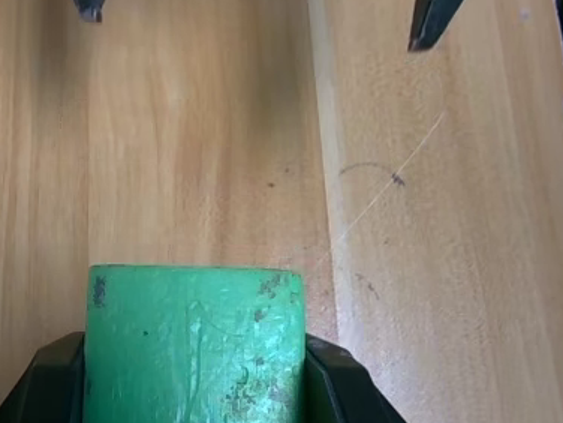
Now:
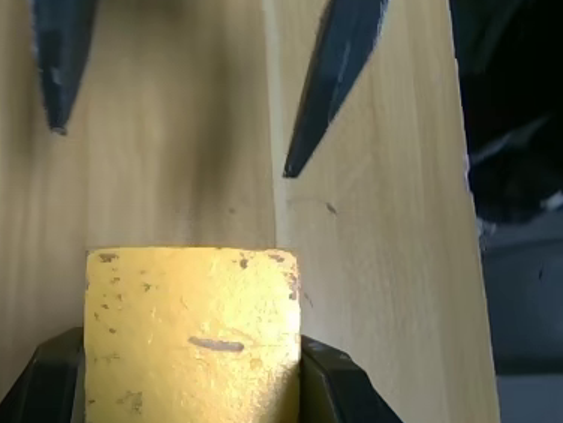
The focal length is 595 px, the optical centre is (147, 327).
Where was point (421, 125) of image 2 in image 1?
[510, 70]
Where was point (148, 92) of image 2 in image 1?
[163, 45]
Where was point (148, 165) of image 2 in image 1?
[164, 134]
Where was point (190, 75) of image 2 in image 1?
[214, 23]
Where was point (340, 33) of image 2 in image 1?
out of view
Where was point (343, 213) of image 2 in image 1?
[414, 184]
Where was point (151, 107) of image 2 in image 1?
[167, 63]
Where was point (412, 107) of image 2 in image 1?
[497, 48]
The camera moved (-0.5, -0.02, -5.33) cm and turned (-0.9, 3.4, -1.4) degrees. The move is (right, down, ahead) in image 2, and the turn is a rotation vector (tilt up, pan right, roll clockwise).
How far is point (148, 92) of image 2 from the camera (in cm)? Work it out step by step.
Same point in image 1: (163, 45)
Lens distortion: small
With the camera's turn undone = (163, 45) rotated by (0.9, -3.4, 1.4) degrees = (135, 34)
Shift in y = 34 - 92 = -58 px
Pixels from centre = 34 - 327 = -293 px
Depth = (focal length * move down - pixels from centre * move ahead) / shift = (595 * (-0.02) - (-293) * (-5.33)) / (-58) = (-11.9 - 1561.69) / (-58) = -1573.59 / (-58) = 27.1 cm
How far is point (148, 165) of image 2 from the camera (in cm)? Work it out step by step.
Same point in image 1: (164, 134)
Lens distortion: small
With the camera's turn undone = (164, 134) rotated by (0.9, -3.4, 1.4) degrees = (134, 124)
Shift in y = 124 - 165 = -41 px
Pixels from centre = 124 - 327 = -203 px
Depth = (focal length * move down - pixels from centre * move ahead) / shift = (595 * (-0.02) - (-203) * (-5.33)) / (-41) = (-11.9 - 1081.99) / (-41) = -1093.89 / (-41) = 26.7 cm
